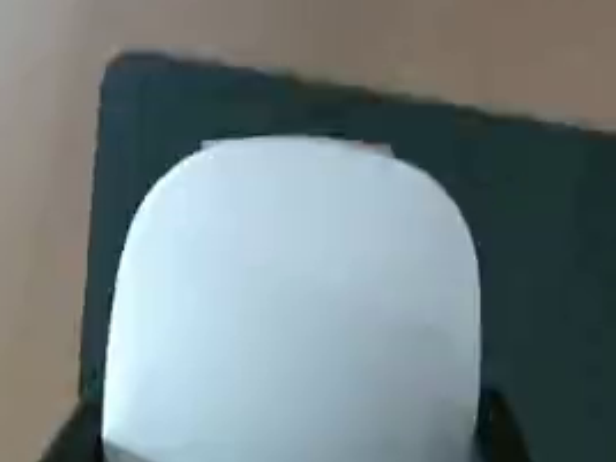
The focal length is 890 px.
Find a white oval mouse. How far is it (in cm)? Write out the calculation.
Location: (290, 362)
Edge pixels: (104, 395), (476, 395)
Size in pixels = 476 - 104 = 372 px
Physical size ≈ 5.4 cm
Depth = focal length · physical size / size in pixels = 890 · 5.4 / 372 = 12.9 cm
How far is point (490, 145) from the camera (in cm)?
23.0
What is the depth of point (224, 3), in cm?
23.7
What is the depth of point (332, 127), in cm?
23.7
